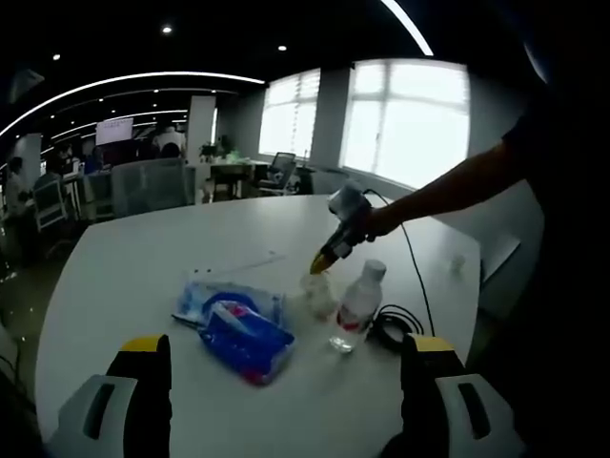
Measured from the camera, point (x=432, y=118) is one hundred forty-seven centimetres away.
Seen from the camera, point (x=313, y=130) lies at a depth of two hundred eighty-four centimetres.
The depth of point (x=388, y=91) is one hundred seventy-six centimetres.
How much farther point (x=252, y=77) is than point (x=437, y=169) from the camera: one hundred seventy-one centimetres.
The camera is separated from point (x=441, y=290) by forty-nine centimetres.
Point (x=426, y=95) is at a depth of one hundred forty-two centimetres.
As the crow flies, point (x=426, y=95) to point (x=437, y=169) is eighty-five centimetres.
